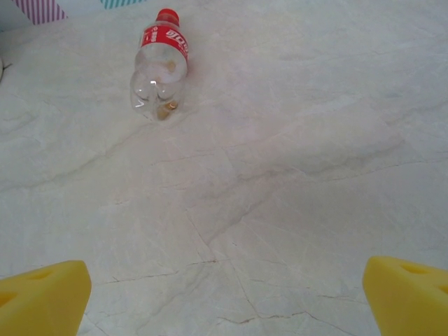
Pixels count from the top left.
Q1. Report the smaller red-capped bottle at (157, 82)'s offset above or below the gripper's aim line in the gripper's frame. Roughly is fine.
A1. Up by 3 cm

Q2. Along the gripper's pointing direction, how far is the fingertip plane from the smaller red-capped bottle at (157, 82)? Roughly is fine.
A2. 23 cm

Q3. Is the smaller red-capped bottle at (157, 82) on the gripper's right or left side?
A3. Left

